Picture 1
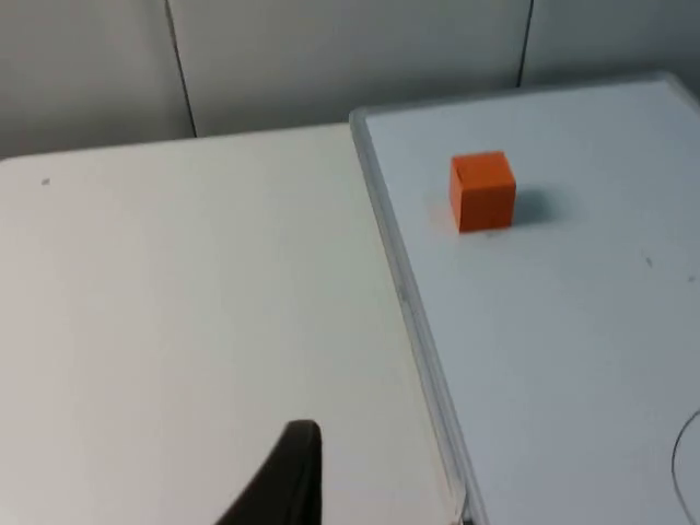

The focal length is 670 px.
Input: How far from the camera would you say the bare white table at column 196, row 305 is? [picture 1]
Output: 587 millimetres
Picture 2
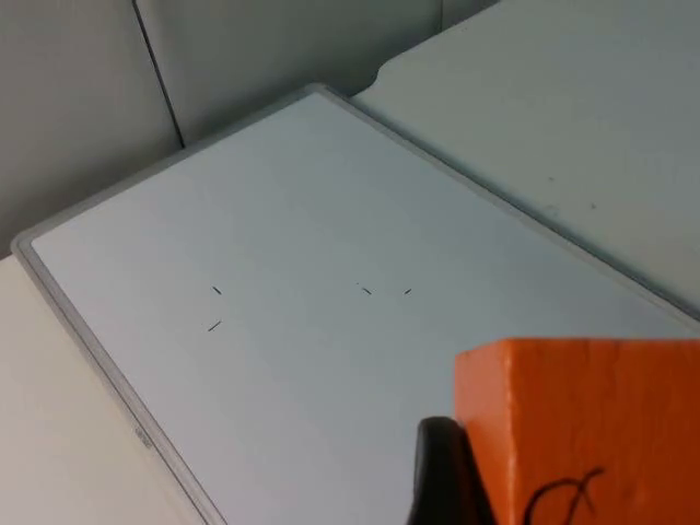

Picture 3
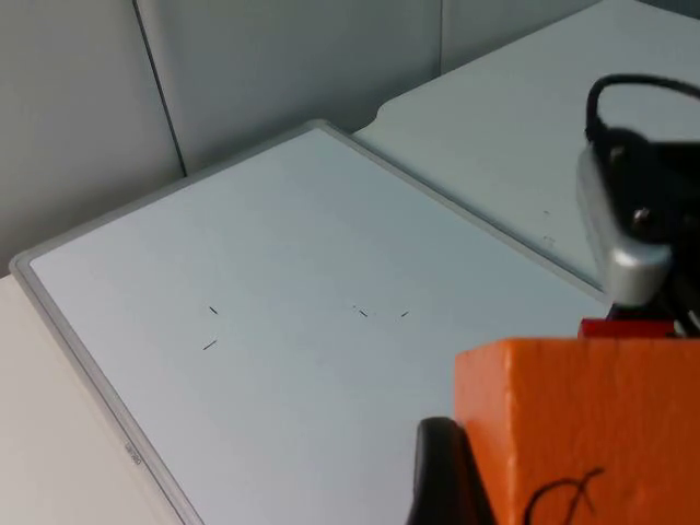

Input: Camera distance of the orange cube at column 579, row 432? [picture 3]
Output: 87 millimetres
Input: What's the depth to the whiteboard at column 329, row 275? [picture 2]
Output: 609 millimetres
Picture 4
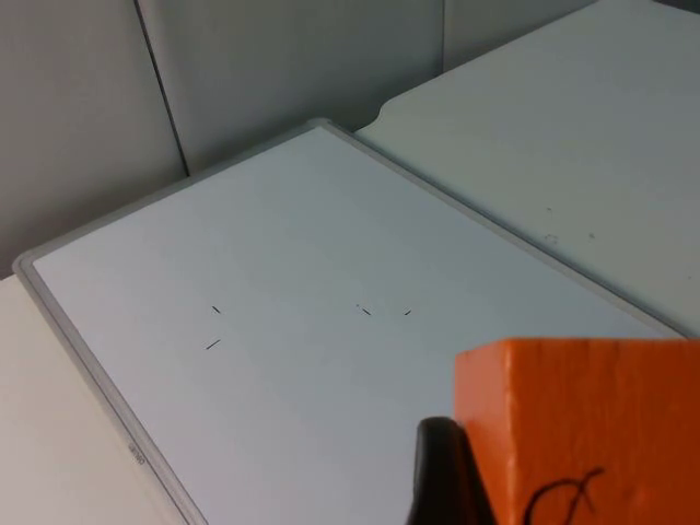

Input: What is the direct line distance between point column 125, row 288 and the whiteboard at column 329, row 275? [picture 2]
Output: 190 millimetres
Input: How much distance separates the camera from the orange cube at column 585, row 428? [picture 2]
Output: 87 millimetres
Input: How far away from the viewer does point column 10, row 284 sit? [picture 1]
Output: 613 millimetres
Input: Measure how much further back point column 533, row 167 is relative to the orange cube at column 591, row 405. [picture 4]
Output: 667 millimetres
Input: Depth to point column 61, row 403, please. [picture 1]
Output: 518 millimetres
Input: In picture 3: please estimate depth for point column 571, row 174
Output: 742 millimetres
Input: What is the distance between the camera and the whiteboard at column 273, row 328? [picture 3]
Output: 587 millimetres
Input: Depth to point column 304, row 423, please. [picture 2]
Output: 508 millimetres
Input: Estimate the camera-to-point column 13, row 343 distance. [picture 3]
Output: 608 millimetres
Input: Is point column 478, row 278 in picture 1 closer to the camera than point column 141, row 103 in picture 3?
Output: Yes
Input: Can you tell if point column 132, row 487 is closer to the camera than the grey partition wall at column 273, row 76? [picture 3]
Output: Yes
